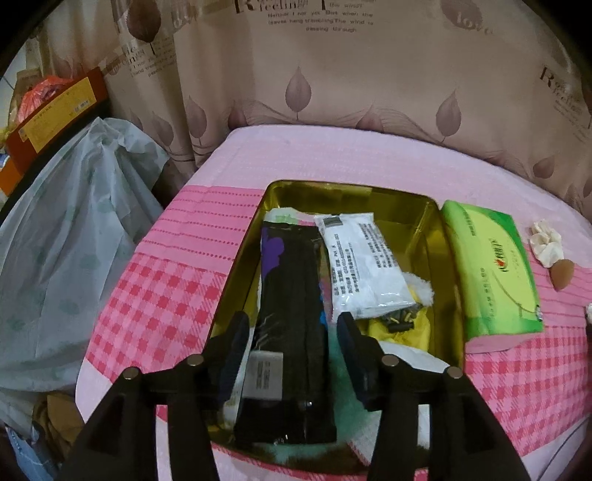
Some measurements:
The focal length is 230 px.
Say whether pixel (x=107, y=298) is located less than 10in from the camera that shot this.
No
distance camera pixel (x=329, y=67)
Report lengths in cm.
30.0cm
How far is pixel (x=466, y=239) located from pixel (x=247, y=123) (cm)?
47.5cm
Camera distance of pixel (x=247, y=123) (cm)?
44.1cm
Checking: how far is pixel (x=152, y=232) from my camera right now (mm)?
269mm
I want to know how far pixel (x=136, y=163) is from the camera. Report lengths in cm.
56.5cm
